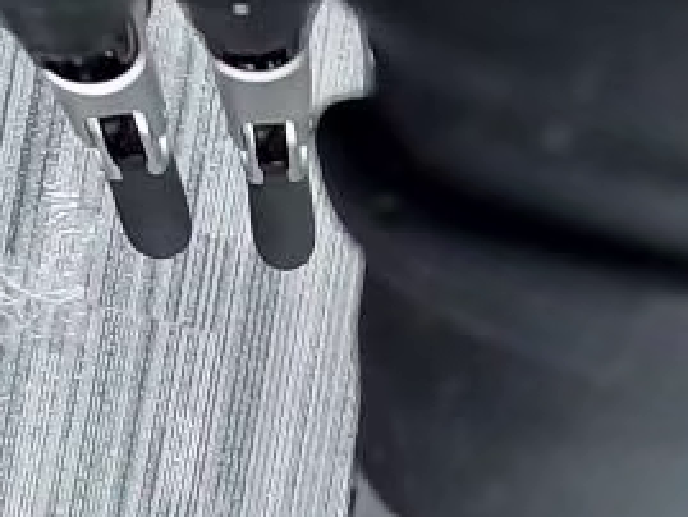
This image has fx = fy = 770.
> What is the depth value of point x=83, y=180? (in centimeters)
59.4cm
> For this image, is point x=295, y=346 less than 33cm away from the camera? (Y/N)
N
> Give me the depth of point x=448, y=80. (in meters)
0.046m
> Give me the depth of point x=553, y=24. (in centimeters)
4.2cm
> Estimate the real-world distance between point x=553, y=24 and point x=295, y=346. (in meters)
0.623m
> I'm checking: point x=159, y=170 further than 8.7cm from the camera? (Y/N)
Y
